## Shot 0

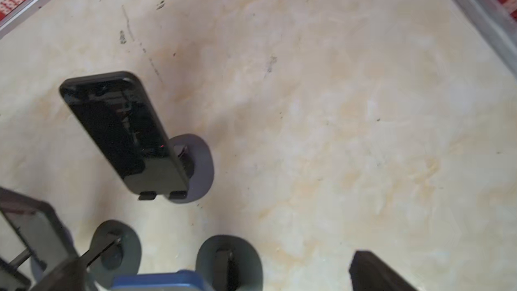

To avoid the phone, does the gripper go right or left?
right

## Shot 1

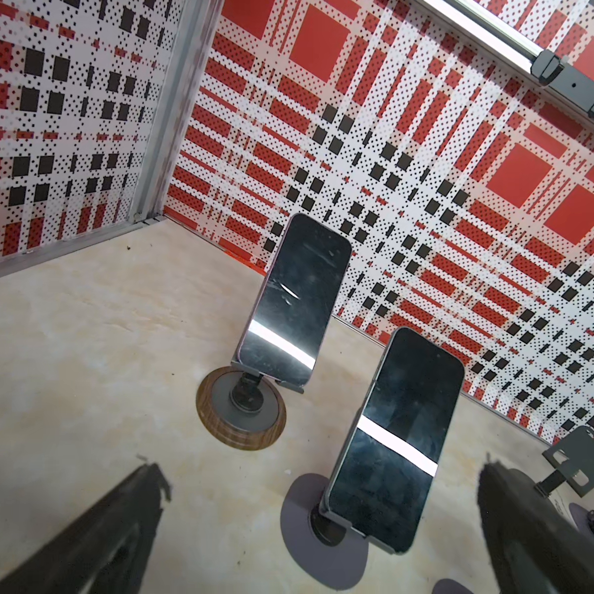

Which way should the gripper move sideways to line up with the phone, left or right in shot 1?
right

